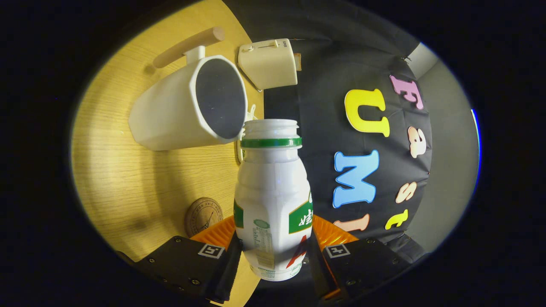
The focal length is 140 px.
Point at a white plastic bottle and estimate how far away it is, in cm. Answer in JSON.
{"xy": [274, 201], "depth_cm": 7.5}
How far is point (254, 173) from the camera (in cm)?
8.0
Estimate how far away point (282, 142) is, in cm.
7.8
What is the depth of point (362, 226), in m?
0.732
